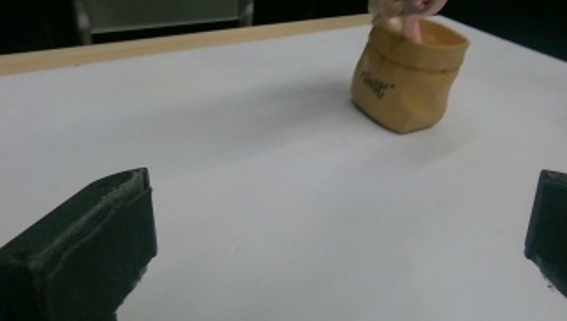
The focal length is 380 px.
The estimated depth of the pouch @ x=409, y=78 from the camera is 0.286 meters.
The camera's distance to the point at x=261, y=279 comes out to 0.190 meters.
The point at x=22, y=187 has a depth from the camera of 0.225 meters.
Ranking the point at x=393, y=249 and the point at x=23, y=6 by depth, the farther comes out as the point at x=23, y=6.
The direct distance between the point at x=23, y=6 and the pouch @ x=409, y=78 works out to 1.292 meters.
